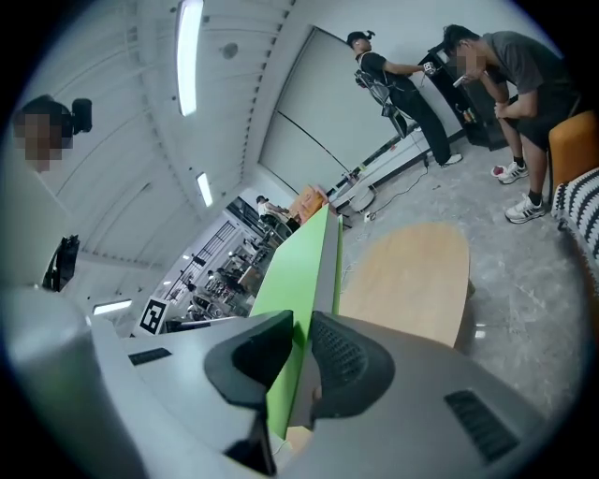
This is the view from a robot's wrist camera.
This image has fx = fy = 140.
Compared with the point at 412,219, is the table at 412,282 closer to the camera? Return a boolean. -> True
